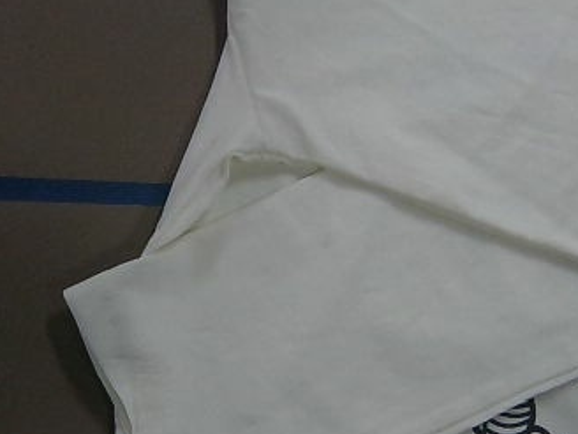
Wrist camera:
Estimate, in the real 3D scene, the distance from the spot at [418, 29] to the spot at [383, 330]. Approximately 14.7 centimeters.
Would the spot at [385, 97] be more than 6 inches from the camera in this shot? Yes
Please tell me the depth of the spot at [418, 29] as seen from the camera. It's 39.1 centimeters away.
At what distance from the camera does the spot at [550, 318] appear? About 35.5 centimeters from the camera.
